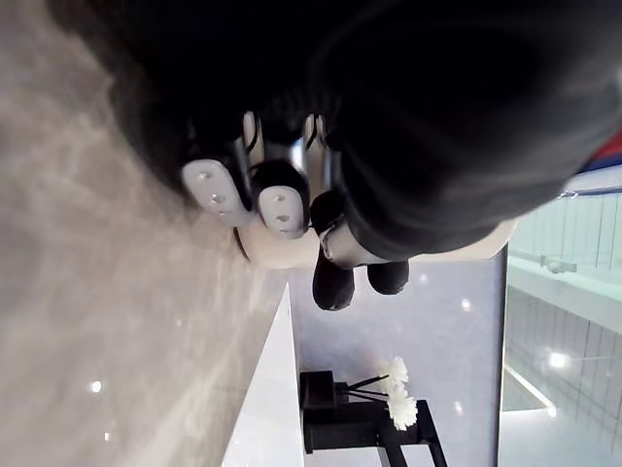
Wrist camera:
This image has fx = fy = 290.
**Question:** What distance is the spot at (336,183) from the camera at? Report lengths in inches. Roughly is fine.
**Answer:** I'd say 3 in.

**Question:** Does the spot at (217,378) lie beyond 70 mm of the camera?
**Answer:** Yes.

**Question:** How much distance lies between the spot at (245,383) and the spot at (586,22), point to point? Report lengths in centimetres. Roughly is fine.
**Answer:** Just about 20 cm.

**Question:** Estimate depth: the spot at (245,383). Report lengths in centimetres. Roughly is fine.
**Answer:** It's roughly 18 cm from the lens.

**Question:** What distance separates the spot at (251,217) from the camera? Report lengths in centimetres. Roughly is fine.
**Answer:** About 11 cm from the camera.

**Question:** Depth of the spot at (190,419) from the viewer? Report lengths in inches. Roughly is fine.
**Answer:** About 4 in from the camera.

